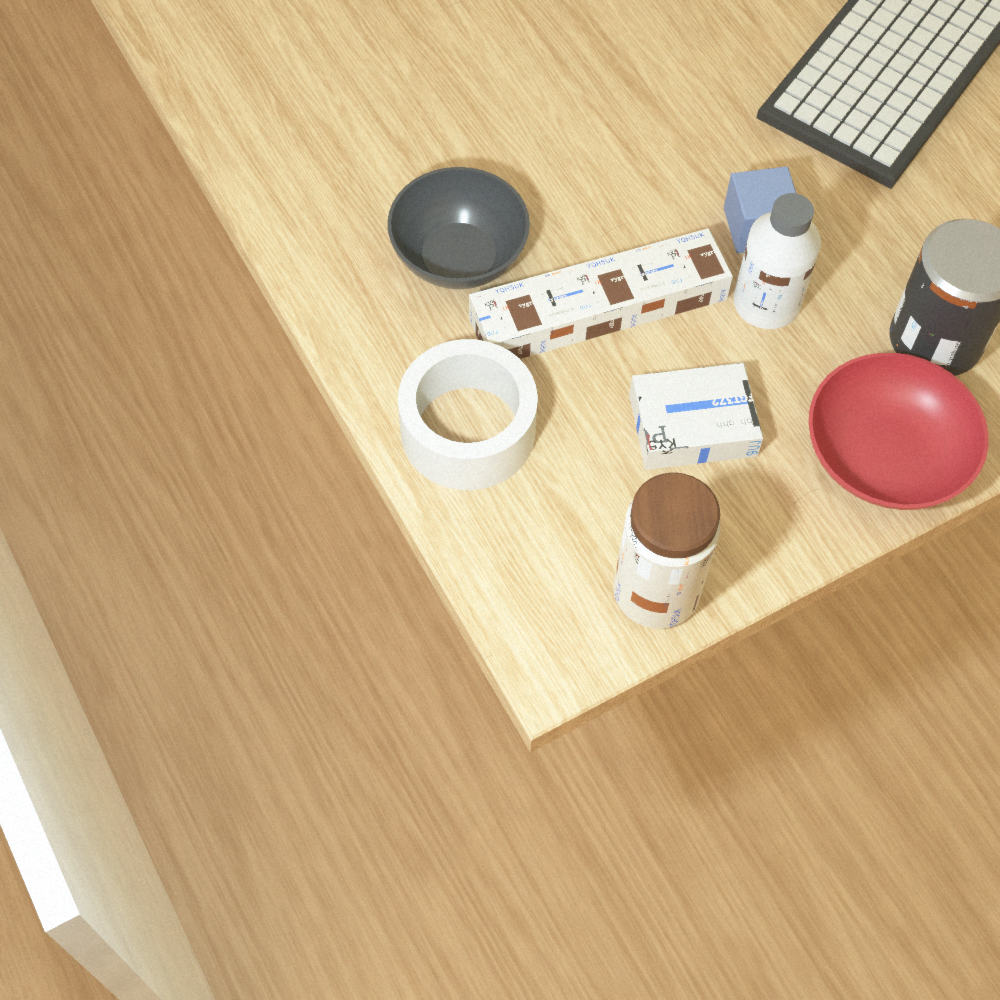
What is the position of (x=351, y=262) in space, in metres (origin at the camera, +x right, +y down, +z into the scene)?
(-0.119, -0.190, 1.265)

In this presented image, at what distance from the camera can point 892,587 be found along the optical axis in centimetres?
192.6

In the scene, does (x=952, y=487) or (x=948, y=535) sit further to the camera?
(x=948, y=535)

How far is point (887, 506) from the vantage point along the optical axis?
44.60 inches

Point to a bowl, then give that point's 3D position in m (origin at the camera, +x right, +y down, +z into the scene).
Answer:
(898,431), at (0.302, -0.052, 1.195)

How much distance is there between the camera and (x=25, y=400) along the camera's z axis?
2.03 metres

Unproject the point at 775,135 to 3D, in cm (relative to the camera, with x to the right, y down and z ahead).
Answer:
(23.3, -30.8, 133.2)

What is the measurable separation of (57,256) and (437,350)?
1135mm

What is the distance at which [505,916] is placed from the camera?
5.691 feet

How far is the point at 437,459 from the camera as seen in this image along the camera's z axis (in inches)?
44.85

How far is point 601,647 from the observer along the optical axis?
3.655 feet

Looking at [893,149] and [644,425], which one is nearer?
[644,425]

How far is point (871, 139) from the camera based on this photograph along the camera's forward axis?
4.298 ft

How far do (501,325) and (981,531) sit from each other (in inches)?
38.82

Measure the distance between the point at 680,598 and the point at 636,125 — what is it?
465mm

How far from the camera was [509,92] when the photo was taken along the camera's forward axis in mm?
1350

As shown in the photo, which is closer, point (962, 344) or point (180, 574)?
point (962, 344)

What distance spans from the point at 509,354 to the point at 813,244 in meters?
0.24
